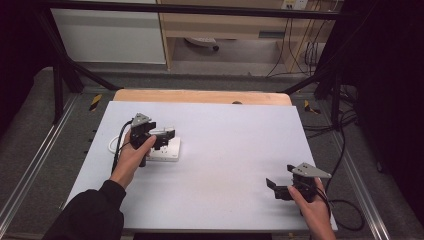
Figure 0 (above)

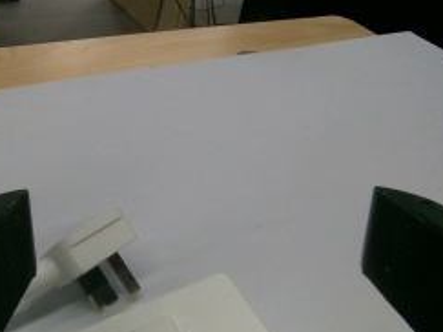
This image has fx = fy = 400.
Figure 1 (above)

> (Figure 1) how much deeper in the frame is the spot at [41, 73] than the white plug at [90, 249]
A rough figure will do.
17 centimetres
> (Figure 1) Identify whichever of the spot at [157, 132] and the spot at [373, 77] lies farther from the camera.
the spot at [373, 77]
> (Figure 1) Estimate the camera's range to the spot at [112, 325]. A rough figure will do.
14 centimetres
